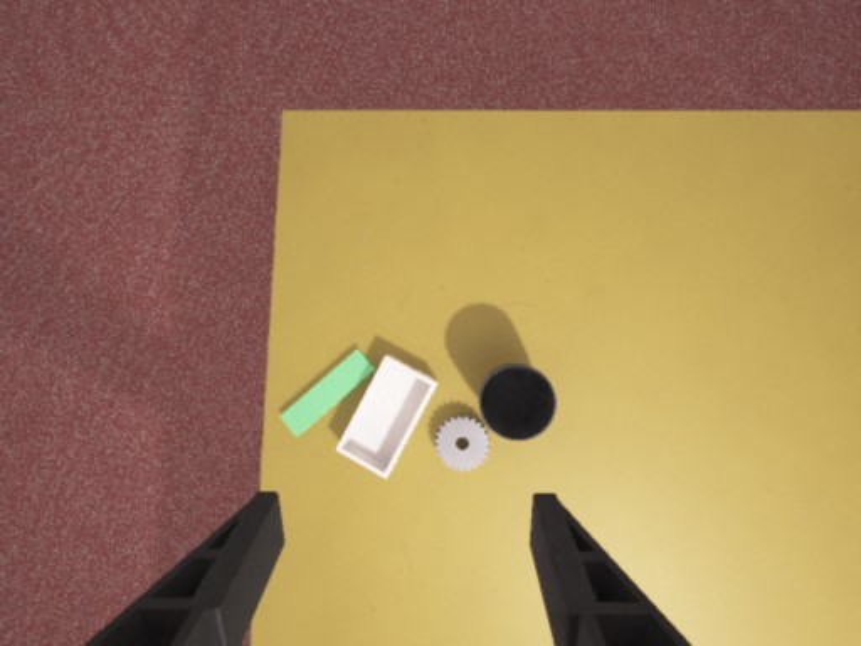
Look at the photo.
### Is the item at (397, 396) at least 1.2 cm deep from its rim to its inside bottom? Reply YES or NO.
YES.

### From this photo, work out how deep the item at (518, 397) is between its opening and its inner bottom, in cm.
5.0

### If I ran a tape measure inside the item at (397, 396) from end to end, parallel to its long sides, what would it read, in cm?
8.5

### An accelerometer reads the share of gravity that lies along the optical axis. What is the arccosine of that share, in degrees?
6

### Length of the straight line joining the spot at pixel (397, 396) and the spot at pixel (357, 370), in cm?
4.3

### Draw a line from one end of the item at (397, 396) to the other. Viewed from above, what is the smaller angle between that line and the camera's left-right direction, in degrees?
62

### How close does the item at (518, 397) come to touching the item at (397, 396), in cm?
3.7

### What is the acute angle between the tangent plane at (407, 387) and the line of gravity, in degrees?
90

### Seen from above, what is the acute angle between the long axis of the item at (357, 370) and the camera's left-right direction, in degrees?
41

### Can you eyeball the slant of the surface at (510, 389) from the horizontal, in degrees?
0

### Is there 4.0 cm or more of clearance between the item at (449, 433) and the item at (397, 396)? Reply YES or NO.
NO.

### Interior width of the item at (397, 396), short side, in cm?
4.3

